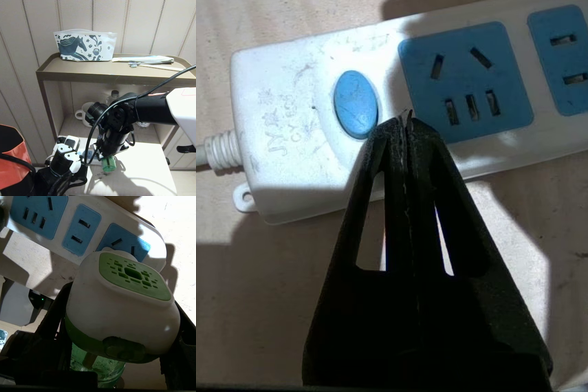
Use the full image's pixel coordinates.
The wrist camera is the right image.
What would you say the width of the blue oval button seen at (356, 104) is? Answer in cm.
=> Just about 1.4 cm.
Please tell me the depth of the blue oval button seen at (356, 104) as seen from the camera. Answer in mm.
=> Somewhere near 142 mm.
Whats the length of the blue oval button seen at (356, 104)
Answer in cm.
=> 2.3 cm.
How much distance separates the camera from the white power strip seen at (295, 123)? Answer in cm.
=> About 14.3 cm.
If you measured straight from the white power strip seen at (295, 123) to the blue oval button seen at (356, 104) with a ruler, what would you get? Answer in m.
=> It comes to 0.020 m.
